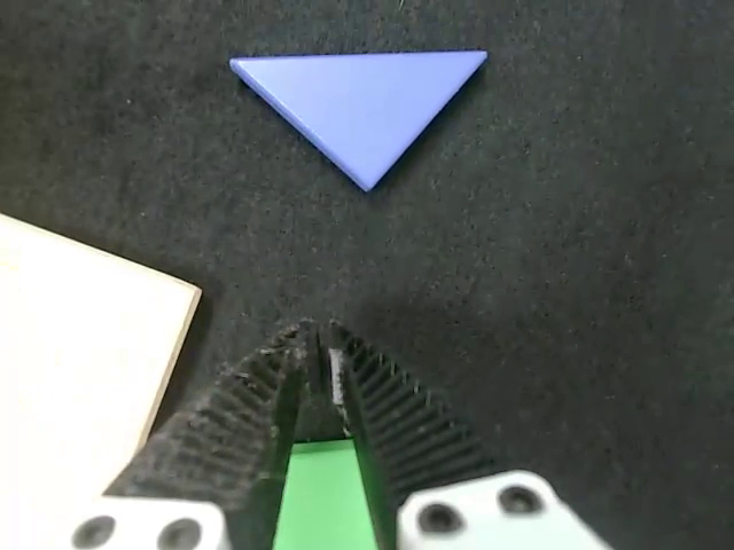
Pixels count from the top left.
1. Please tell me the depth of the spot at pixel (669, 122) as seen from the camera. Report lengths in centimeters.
15.1
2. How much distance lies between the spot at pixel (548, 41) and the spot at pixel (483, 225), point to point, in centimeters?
5.4
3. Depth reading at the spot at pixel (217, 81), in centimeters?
14.0
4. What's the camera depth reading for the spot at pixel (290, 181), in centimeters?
14.3
